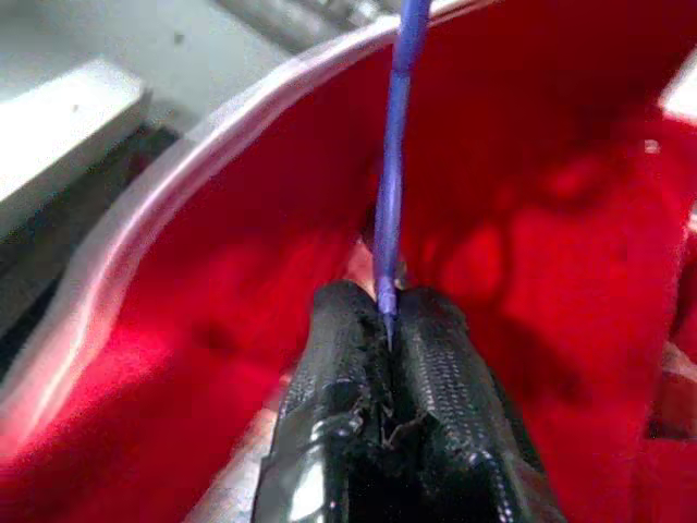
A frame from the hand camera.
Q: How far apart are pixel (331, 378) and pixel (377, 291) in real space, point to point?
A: 2.8 cm
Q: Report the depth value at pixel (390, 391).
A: 6.6 cm
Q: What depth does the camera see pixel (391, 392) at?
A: 6.6 cm
